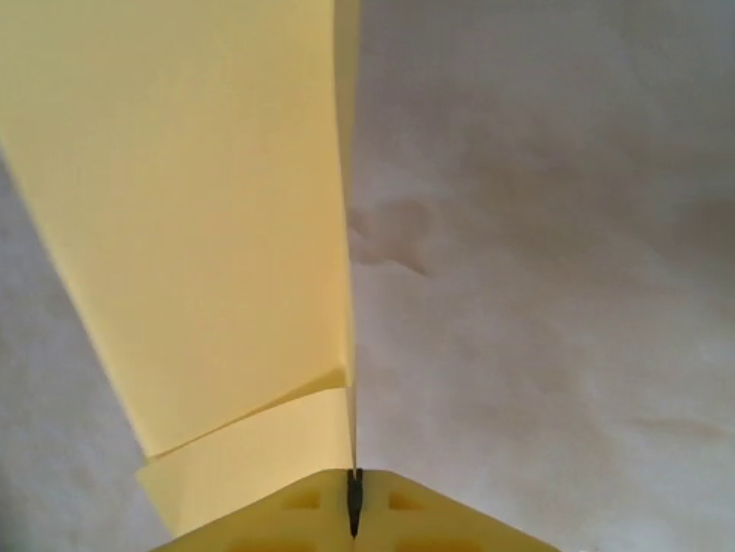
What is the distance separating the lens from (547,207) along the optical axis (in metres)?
0.187

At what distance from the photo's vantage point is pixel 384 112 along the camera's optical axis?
0.227 metres

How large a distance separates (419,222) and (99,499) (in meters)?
0.257

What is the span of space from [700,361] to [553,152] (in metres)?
0.074

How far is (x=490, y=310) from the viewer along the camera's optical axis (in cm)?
19.7

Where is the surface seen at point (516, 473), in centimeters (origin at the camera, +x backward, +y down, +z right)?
(-19.0, 6.3, 4.7)

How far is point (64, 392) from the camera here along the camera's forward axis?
0.367 m

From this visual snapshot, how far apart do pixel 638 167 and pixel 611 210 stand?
1.4 cm

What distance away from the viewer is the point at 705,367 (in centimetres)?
16.0

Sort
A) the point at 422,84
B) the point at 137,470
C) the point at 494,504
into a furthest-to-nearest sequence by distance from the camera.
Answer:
the point at 137,470, the point at 422,84, the point at 494,504

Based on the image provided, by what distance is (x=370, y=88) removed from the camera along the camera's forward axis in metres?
0.231

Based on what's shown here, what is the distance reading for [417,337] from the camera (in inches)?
8.42

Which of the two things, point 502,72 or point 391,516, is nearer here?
point 391,516

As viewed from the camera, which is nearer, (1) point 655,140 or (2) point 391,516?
(2) point 391,516

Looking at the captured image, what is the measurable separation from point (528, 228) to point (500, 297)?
0.024 meters

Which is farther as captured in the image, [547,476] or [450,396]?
[450,396]

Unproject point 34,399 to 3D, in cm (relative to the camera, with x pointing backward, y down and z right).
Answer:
(-39.0, 8.3, -22.3)

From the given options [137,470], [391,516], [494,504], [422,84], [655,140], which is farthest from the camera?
[137,470]

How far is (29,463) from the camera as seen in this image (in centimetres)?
39.1

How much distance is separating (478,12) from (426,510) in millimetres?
178

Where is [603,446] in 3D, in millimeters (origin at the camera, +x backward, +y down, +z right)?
(-174, 50, 69)

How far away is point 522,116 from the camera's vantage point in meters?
0.194

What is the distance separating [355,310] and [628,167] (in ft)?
0.355
